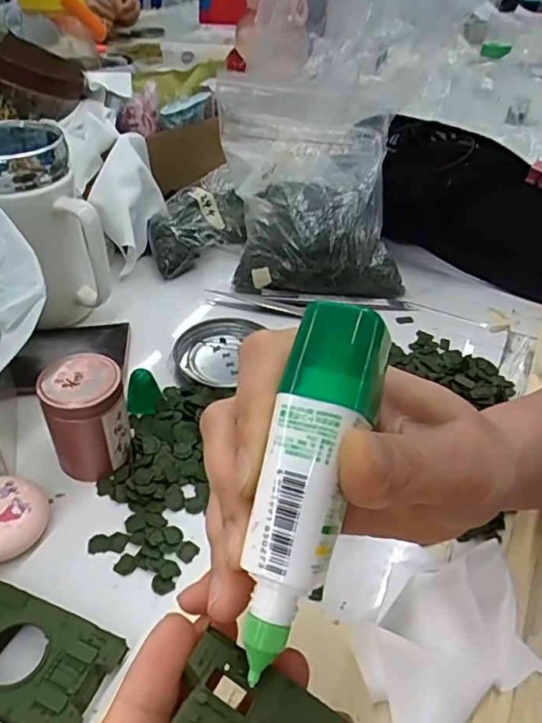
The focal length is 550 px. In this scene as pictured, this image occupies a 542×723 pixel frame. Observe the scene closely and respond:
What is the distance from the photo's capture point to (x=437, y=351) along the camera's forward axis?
1.423 ft

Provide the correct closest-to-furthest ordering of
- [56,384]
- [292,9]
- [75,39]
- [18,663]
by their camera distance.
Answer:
[18,663] < [56,384] < [292,9] < [75,39]

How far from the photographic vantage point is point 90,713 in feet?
0.784

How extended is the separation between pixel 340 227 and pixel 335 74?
14.1 cm

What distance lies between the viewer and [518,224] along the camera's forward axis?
0.491 m

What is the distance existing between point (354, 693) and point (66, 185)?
35.5cm

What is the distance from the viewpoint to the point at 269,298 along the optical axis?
1.537ft

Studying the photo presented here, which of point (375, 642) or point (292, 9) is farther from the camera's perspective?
point (292, 9)

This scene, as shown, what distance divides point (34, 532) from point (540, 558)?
0.881 feet

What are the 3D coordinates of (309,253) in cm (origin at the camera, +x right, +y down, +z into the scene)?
(3.2, -9.1, 46.5)

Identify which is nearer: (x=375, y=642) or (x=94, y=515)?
(x=375, y=642)

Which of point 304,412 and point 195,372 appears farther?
point 195,372

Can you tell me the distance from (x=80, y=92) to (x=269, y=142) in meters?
0.193

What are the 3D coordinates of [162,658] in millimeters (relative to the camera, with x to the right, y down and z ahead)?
(-29, 80, 147)

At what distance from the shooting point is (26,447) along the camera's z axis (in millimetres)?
350

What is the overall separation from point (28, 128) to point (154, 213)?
165mm

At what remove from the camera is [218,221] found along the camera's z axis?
51.3 cm

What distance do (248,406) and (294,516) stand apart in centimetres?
3.5

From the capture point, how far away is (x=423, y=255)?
0.542 m

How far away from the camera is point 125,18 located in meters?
1.268

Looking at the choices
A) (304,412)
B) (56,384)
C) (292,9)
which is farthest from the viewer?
(292,9)

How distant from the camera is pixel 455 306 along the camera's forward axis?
49.1cm

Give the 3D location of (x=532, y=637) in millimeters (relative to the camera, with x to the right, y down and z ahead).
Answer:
(127, 135, 269)
